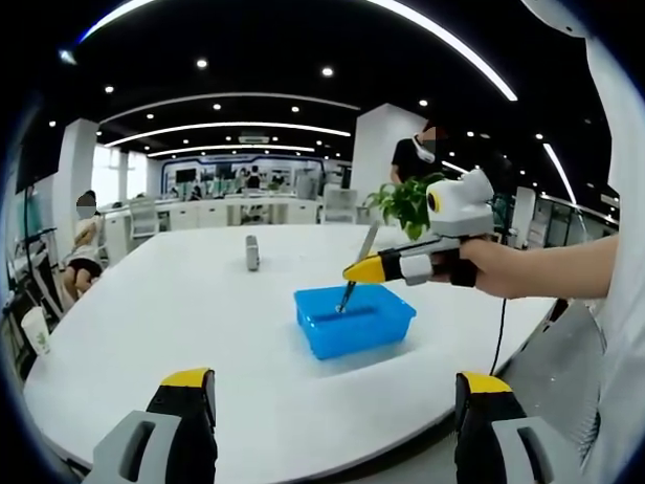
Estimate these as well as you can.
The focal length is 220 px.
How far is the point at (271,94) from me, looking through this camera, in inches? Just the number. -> 128.5
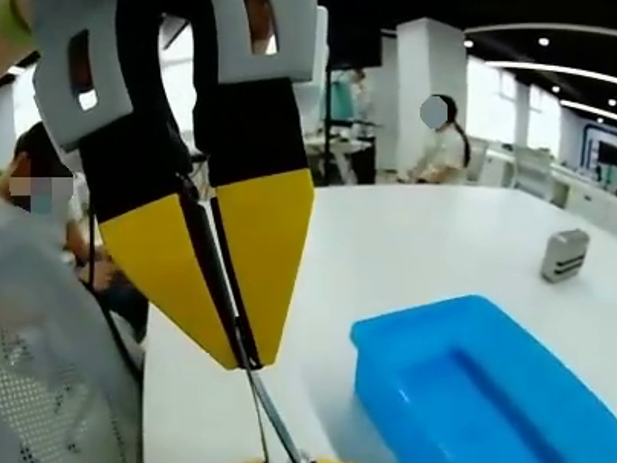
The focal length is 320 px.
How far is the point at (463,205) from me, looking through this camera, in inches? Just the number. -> 27.5
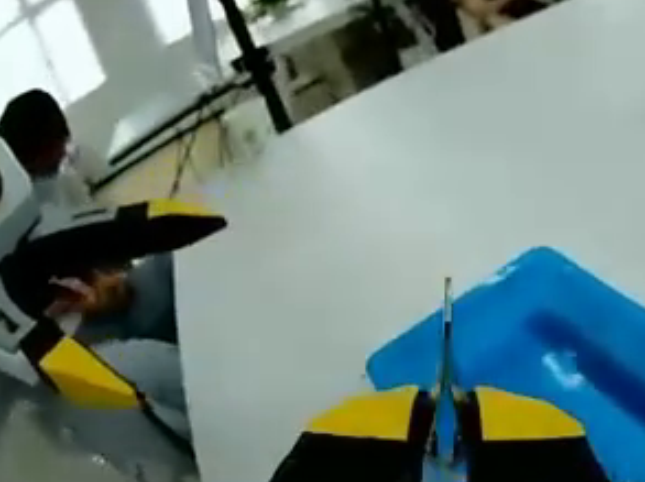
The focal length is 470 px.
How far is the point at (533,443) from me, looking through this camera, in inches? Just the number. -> 2.9
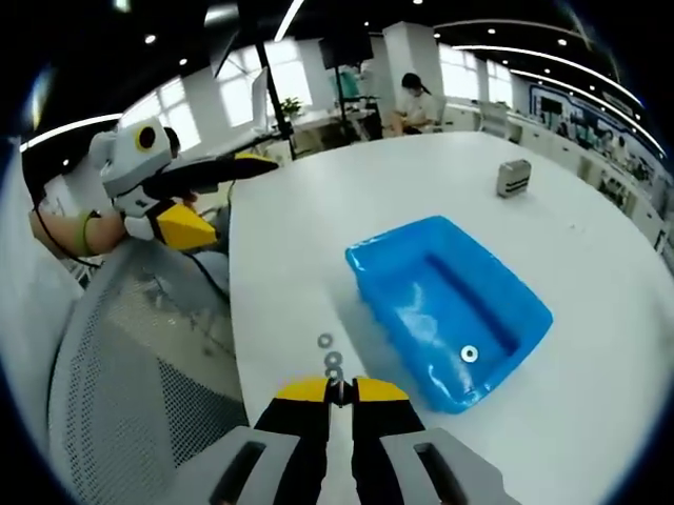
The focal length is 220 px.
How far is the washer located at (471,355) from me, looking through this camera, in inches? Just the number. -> 6.3
